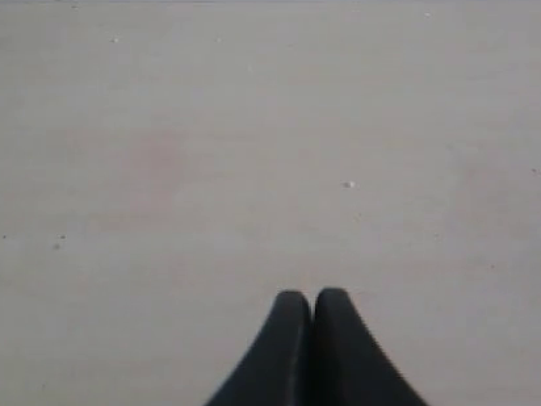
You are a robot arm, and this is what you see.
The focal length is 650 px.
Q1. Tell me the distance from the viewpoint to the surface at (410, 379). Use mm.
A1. 303 mm

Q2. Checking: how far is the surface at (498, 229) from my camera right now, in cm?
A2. 37.9 cm

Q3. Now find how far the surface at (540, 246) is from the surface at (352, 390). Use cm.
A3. 31.9 cm

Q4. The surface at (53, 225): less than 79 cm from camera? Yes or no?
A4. Yes

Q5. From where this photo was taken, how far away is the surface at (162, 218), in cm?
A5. 40.1 cm

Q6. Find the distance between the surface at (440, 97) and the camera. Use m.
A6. 0.500 m

